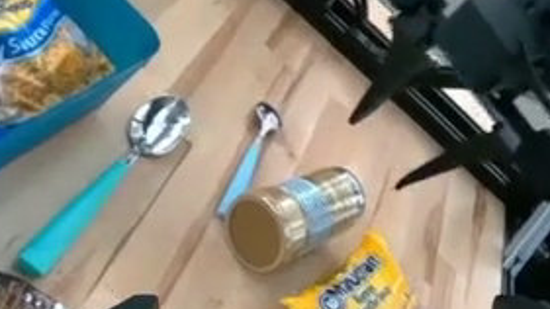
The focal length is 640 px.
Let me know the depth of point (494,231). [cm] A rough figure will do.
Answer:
73 centimetres
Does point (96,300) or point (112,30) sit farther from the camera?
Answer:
point (112,30)
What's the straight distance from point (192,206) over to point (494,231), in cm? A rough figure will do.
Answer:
41 centimetres
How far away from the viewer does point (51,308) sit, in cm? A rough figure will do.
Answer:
34 centimetres
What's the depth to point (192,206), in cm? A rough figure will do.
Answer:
47 centimetres
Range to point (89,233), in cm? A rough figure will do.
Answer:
41 centimetres
